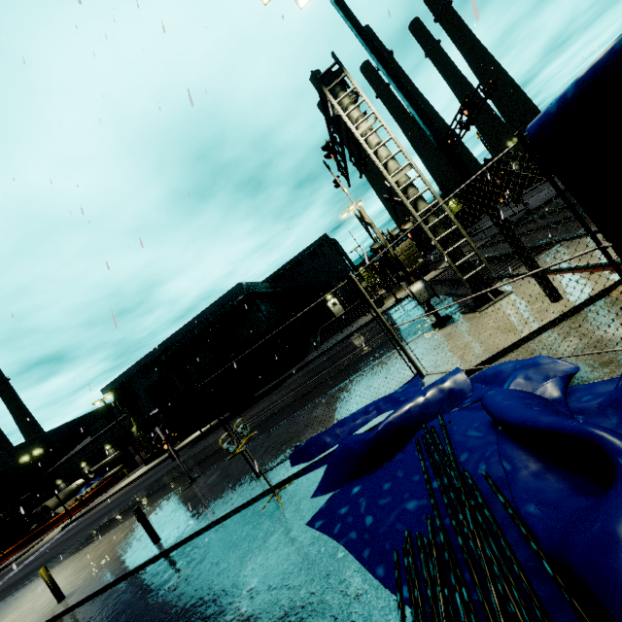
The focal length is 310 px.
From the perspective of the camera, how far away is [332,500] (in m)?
5.43

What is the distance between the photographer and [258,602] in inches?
173

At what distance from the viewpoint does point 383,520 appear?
4.19 meters

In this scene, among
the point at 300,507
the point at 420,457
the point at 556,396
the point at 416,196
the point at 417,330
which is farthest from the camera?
the point at 417,330

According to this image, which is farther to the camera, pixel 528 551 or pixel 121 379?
pixel 121 379

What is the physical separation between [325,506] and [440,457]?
228cm

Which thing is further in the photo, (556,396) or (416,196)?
(416,196)

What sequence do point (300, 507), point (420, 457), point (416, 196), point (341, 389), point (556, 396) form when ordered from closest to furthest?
point (556, 396)
point (420, 457)
point (300, 507)
point (416, 196)
point (341, 389)

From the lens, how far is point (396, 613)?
3029 millimetres

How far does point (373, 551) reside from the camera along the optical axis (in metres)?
3.82

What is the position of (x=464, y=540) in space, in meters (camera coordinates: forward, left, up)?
(3.08, -1.51, -2.27)

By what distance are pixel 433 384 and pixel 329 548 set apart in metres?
3.25

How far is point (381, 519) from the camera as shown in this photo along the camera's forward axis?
13.9 feet

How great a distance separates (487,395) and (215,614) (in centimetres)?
526

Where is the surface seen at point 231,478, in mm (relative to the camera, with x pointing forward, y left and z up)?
(10156, 2587, -5475)

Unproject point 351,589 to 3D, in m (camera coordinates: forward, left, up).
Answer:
(3.61, -0.47, -3.23)

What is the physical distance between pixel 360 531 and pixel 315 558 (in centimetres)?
83

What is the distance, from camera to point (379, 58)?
687 centimetres

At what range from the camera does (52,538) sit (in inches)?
1296

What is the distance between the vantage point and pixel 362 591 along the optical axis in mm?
3492

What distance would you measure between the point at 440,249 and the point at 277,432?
28.4ft

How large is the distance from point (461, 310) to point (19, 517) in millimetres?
72750

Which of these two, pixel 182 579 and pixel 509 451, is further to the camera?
pixel 182 579
